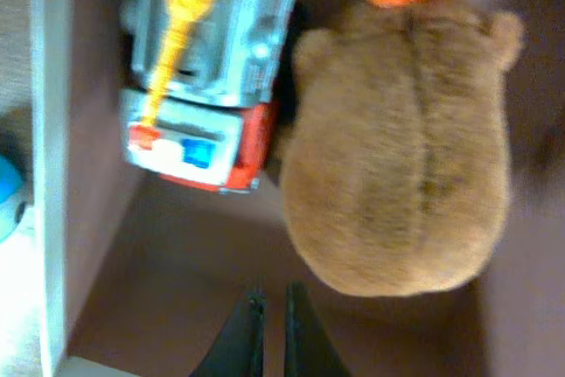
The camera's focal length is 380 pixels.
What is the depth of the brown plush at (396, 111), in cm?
11.5
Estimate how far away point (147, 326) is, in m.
0.186
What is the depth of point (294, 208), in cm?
12.3
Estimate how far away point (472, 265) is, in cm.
11.2
